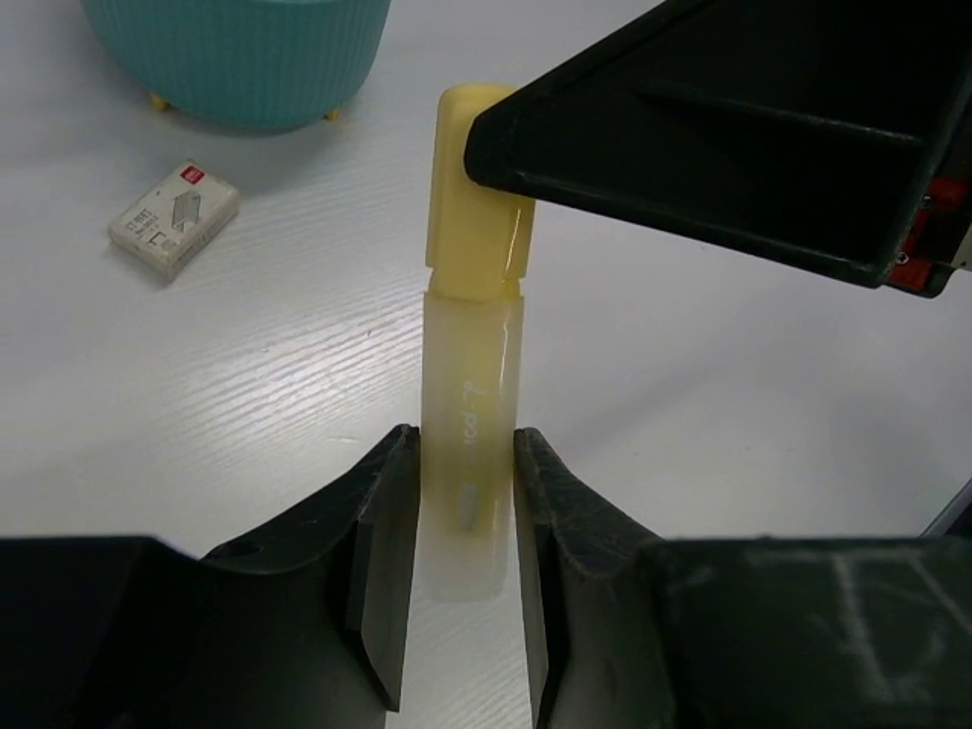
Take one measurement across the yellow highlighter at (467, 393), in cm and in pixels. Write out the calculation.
Real size ≈ 12.2 cm
Edge pixels: (451, 600), (491, 85)
Apparent size = √((491 - 451)² + (600 - 85)²) = 517 px
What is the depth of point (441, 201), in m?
0.13
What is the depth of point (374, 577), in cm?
8.6
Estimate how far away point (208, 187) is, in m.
0.28
